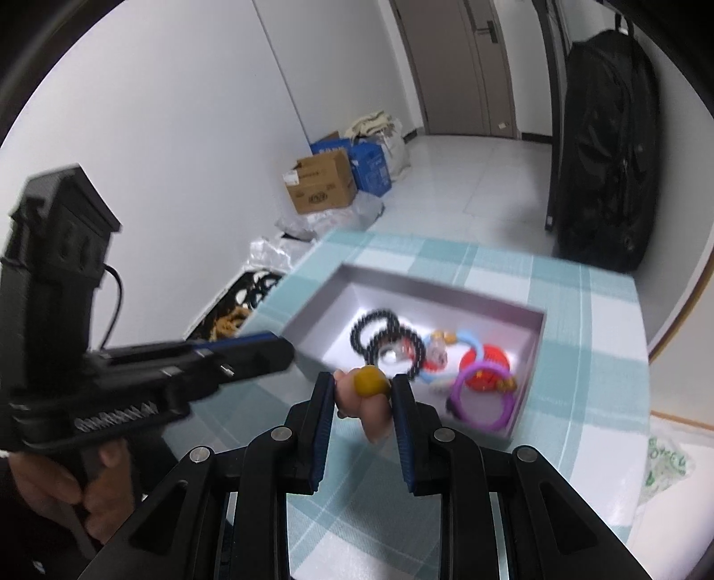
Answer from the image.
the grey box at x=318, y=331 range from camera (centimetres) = 25
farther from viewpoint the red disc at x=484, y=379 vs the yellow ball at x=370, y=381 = red disc
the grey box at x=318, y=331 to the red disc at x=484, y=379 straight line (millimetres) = 148
